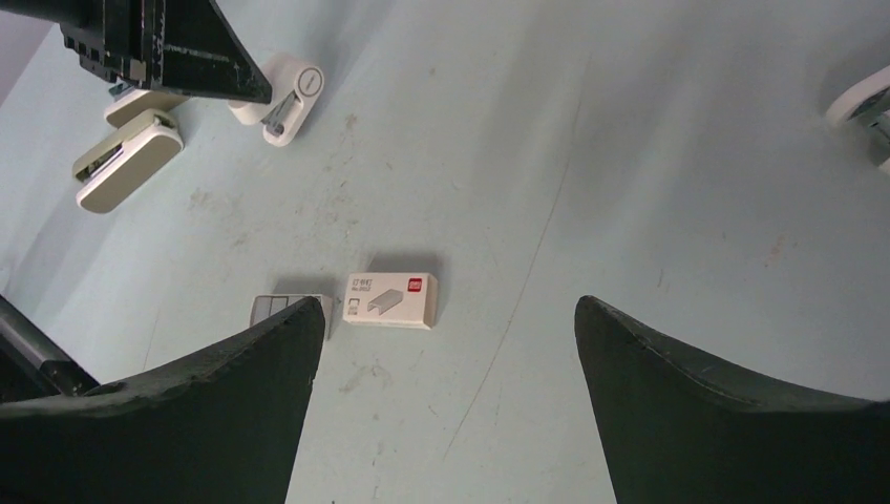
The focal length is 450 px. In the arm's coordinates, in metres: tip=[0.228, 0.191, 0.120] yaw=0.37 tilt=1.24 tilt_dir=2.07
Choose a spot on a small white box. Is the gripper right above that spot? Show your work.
Small white box: at (390, 299)
Spot straight below the gripper: (522, 347)
Offset right in the picture: about -0.073 m
Offset up in the picture: about 0.028 m
Picture right, in the arm's axes = (cos(yaw), sin(yaw)) = (cos(0.37), sin(0.37)) = (0.932, 0.362)
Picture up, in the arm's axes = (-sin(yaw), cos(yaw)) = (-0.362, 0.932)
Move = offset right * picture right + offset up * picture up = -0.073 * (0.932, 0.362) + 0.028 * (-0.362, 0.932) = (-0.078, 0.000) m
New position = tip + move = (0.228, 0.191) + (-0.078, 0.000) = (0.150, 0.191) m
Distance to move = sqrt((-0.078)^2 + 0.000^2) = 0.078 m
Lined up (within 0.02 m)? 0.078 >= 0.02, so no
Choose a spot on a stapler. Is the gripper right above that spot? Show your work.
Stapler: at (131, 154)
Spot straight below the gripper: (522, 347)
Offset right in the picture: about -0.314 m
Offset up in the picture: about 0.169 m
Picture right, in the arm's axes = (cos(yaw), sin(yaw)) = (cos(0.37), sin(0.37)) = (0.932, 0.362)
Picture up, in the arm's axes = (-sin(yaw), cos(yaw)) = (-0.362, 0.932)
Move = offset right * picture right + offset up * picture up = -0.314 * (0.932, 0.362) + 0.169 * (-0.362, 0.932) = (-0.354, 0.044) m
New position = tip + move = (0.228, 0.191) + (-0.354, 0.044) = (-0.126, 0.235) m
Distance to move = sqrt((-0.354)^2 + 0.044^2) = 0.357 m
Lined up (within 0.02 m)? 0.357 >= 0.02, so no
